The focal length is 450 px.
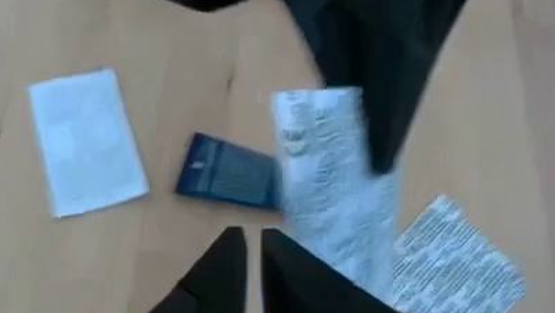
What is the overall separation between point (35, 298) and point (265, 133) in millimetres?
173

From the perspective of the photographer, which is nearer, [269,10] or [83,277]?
[83,277]

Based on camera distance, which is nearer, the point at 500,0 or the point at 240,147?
the point at 240,147

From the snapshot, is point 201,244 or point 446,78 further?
point 446,78

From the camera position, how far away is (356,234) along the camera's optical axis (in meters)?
0.133

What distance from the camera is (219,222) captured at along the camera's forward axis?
0.896 ft

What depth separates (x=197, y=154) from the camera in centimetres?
28.0

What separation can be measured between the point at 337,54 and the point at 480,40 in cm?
31.0

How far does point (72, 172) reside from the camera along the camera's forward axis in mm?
256

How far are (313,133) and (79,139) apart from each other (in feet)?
0.647

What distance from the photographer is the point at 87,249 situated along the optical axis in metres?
0.243

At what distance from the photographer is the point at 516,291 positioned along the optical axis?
12.50 inches

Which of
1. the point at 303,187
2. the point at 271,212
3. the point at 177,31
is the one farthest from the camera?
the point at 177,31

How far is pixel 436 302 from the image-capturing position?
11.69 inches

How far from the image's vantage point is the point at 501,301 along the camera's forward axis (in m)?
0.310

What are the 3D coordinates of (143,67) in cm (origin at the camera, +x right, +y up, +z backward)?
(-9.1, 6.1, -29.8)

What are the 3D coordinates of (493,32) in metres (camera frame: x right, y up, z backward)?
(0.179, 0.104, -0.409)

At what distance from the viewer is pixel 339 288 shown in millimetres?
75

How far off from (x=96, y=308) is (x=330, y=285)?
7.89 inches

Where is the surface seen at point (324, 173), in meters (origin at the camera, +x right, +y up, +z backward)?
(0.012, -0.005, -0.120)

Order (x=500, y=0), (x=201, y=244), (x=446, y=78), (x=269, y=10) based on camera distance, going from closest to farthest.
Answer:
(x=201, y=244) < (x=269, y=10) < (x=446, y=78) < (x=500, y=0)

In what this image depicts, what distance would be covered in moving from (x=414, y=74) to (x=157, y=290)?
7.22 inches

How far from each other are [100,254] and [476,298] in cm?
23.9
